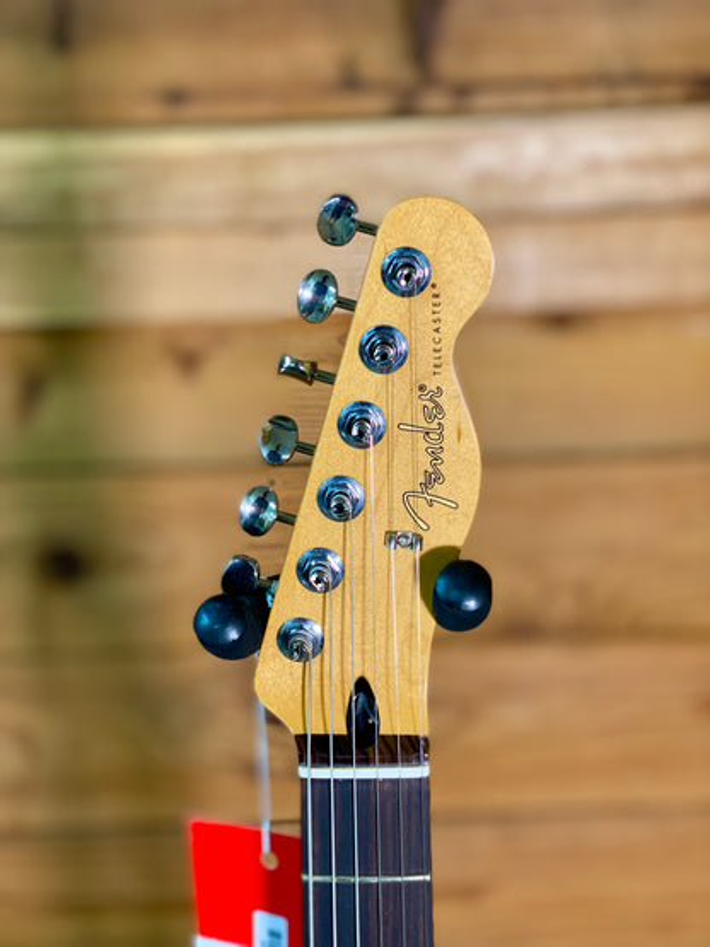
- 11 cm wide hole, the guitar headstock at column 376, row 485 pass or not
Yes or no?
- Yes
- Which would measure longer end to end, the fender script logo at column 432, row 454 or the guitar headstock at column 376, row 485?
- The guitar headstock
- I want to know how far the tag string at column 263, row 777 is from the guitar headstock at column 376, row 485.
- Around 11.0 cm
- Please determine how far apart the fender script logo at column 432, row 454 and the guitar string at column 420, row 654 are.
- Around 6.7 cm
